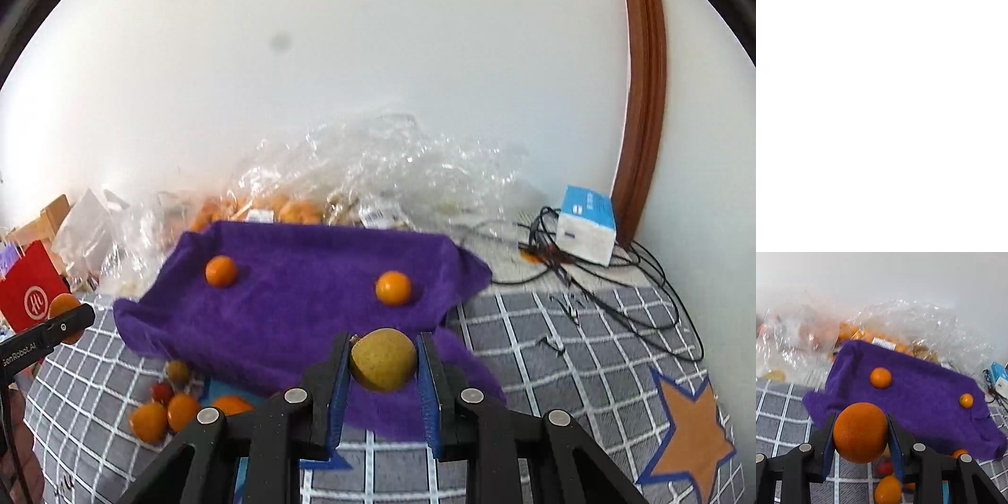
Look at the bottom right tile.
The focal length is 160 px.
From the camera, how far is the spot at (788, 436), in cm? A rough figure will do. 18 centimetres.
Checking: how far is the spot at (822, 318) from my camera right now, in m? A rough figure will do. 0.33 metres.
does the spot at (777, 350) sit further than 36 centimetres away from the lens No.
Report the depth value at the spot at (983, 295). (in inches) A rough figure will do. 16 inches.
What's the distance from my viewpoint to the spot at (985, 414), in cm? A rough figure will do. 30 centimetres.
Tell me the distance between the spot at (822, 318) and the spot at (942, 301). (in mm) 351 millimetres.
